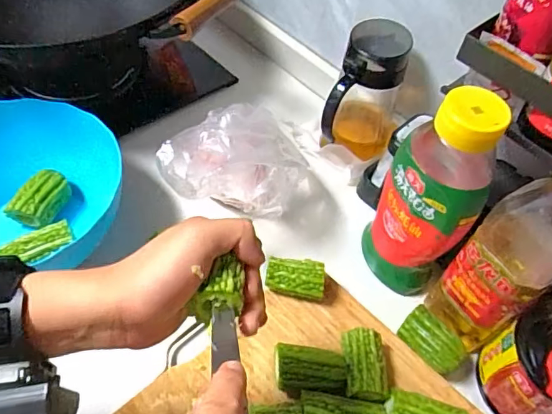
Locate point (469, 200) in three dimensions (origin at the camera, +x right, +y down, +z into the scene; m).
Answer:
(0.165, -0.006, 0.410)

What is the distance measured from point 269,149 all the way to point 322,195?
185 mm

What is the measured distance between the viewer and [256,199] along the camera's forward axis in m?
0.544

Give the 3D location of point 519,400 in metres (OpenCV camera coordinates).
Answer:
(0.215, 0.171, 0.423)

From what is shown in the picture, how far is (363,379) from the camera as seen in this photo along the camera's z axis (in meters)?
0.422

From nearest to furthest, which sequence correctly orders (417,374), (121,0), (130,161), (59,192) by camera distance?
(417,374)
(59,192)
(130,161)
(121,0)

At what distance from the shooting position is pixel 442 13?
1.750 feet

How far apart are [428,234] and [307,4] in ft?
1.334

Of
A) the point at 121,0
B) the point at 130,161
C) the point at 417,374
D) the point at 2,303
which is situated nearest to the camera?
the point at 2,303

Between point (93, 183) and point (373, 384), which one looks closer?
point (373, 384)

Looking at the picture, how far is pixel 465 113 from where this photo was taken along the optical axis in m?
0.381

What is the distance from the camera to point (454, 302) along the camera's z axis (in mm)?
470

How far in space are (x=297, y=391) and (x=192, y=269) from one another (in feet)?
0.720

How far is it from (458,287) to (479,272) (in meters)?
0.039

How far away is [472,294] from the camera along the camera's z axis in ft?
1.447

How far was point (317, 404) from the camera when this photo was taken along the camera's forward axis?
16.10 inches

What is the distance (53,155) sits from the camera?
560 mm

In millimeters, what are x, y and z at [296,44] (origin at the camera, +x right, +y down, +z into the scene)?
(32, -251, 741)

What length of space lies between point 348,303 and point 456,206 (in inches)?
6.25

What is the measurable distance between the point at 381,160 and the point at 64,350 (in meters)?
0.439

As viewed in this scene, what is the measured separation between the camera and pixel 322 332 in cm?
48.6

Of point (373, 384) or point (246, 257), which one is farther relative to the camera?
point (373, 384)

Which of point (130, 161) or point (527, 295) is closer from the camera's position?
point (527, 295)
